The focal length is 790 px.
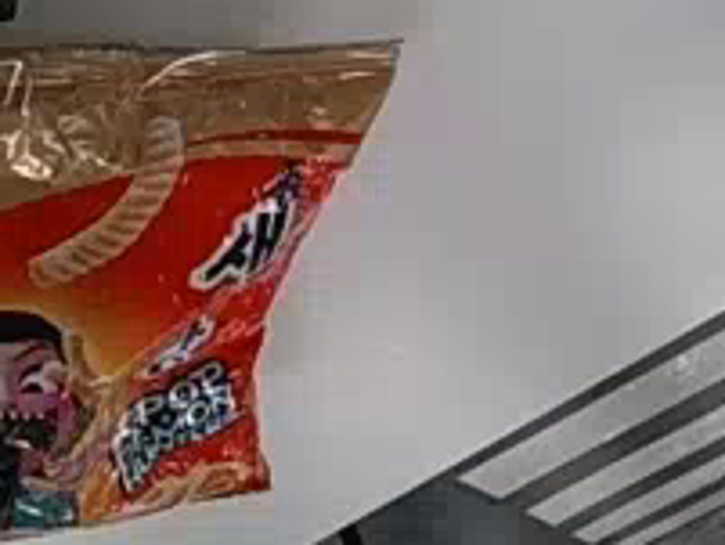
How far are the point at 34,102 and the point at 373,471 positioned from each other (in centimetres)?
41.5

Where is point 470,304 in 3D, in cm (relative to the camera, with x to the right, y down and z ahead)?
(5.4, 1.6, 41.0)

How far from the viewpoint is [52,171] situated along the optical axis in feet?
0.558

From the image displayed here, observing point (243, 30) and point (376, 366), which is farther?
point (376, 366)

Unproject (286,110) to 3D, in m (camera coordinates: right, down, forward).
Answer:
(-0.020, -0.042, 0.199)

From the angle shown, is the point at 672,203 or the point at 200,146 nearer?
the point at 200,146

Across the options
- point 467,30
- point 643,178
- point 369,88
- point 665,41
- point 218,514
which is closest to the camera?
point 369,88

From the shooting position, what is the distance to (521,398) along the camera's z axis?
1.736ft

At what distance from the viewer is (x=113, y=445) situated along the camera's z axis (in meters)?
0.246

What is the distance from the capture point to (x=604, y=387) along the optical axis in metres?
2.936

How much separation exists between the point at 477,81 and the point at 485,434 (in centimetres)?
32.9

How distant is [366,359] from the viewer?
416 mm

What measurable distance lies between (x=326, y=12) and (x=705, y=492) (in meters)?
5.554

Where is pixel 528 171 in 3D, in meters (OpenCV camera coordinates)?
(0.070, -0.043, 0.338)

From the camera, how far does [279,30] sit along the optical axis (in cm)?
23.1

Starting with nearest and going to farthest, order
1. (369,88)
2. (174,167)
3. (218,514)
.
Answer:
1. (174,167)
2. (369,88)
3. (218,514)

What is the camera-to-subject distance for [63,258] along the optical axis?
0.588 feet

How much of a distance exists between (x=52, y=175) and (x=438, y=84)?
0.149m

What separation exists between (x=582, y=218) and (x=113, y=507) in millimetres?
249

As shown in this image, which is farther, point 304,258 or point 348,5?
point 304,258

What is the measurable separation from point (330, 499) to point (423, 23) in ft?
1.258

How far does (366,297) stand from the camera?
1.215 feet

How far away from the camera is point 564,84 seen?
30.1 cm
